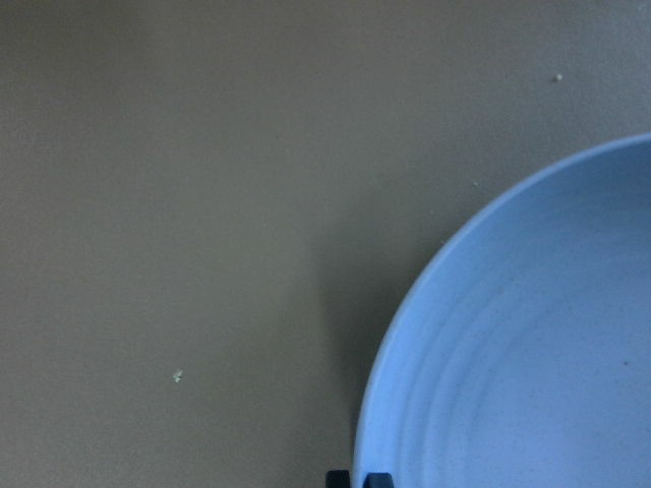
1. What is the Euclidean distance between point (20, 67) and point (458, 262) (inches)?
Estimated: 6.5 inches.
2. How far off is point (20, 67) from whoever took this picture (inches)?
Roughly 6.5 inches from the viewpoint.
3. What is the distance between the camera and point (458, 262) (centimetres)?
15.6 centimetres or so.
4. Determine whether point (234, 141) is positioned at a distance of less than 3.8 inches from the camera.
No.
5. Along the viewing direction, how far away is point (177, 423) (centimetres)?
Approximately 16.5 centimetres.
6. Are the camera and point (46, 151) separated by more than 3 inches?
Yes.
